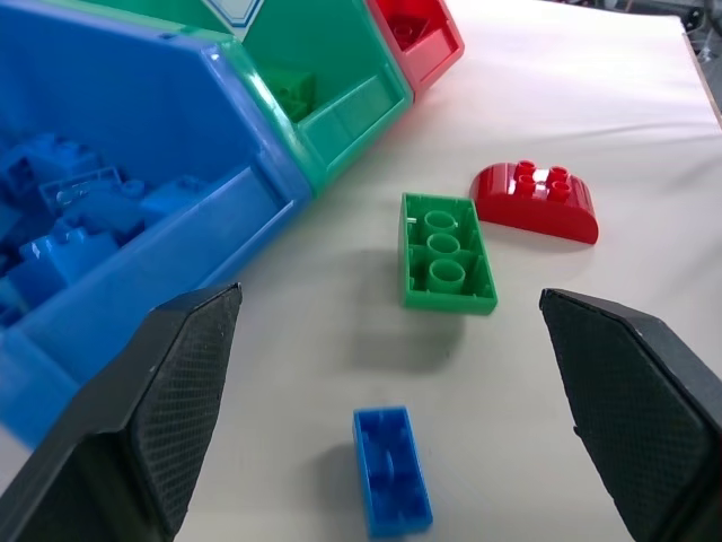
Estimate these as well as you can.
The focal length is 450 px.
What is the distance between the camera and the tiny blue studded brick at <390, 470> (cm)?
Roughly 12.2 centimeters.
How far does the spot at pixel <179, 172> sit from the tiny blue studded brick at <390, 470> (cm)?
Best guess: 14.4 centimeters.
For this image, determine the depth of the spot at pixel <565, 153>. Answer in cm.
Looks like 29.2 centimeters.
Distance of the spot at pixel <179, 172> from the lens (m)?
About 0.187 meters.
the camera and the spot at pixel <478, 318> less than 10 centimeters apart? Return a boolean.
false
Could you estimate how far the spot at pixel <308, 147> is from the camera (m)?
Estimated at 0.184 meters.
